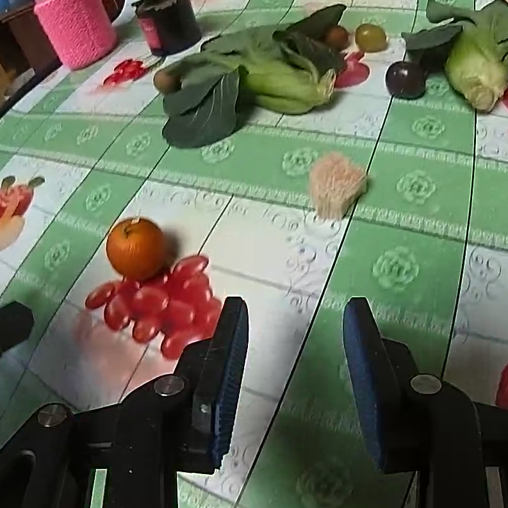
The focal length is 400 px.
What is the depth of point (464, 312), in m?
0.153
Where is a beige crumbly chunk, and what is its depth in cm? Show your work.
Pixel: (337, 179)
Edges: (313, 207), (352, 162)
Size in pixels = √((352 − 313)² + (207 − 162)²) = 60 px
Actual size ≈ 3.0 cm
Distance from the camera = focal length × actual size ÷ size in pixels = 400 × 3.0 ÷ 60 = 20.0 cm
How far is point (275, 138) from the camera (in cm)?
24.7
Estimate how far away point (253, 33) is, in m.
0.297
